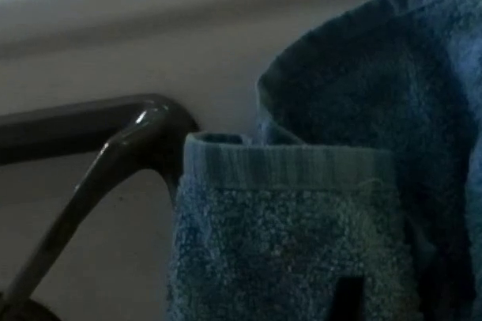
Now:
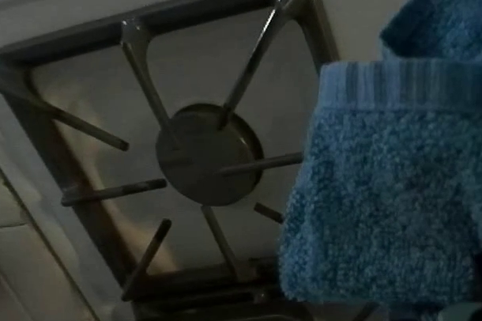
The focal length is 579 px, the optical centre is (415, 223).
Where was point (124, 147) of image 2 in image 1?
out of view
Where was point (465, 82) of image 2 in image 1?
moved
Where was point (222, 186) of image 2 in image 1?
out of view
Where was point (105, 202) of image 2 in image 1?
out of view
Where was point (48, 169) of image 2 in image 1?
out of view
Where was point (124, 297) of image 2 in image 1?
out of view
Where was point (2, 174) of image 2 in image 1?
out of view
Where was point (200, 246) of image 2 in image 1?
out of view
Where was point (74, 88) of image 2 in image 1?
out of view
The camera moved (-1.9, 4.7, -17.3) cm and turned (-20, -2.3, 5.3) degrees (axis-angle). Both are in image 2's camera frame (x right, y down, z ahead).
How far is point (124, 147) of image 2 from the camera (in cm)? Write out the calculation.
Match in image 1: out of view, so can't triangulate
Depth ~ 46.3 cm
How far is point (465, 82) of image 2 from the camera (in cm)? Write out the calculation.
Match in image 1: it moved, so can't triangulate
Depth ~ 14.5 cm
